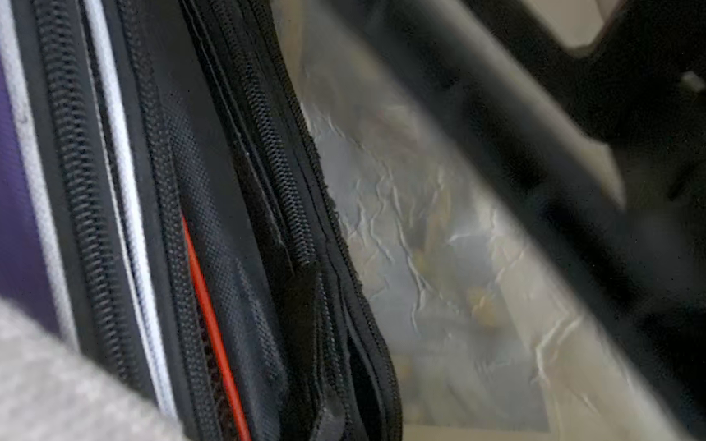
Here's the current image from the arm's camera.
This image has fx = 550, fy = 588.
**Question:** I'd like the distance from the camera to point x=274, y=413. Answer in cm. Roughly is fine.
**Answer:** Roughly 15 centimeters.

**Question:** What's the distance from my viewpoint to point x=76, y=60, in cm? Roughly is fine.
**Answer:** Roughly 11 centimeters.

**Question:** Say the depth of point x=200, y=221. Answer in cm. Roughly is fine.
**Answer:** Roughly 14 centimeters.

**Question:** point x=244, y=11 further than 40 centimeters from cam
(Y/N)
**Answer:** N.

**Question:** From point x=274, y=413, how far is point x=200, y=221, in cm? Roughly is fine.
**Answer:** Roughly 6 centimeters.

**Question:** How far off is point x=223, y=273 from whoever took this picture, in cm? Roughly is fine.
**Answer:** Roughly 15 centimeters.

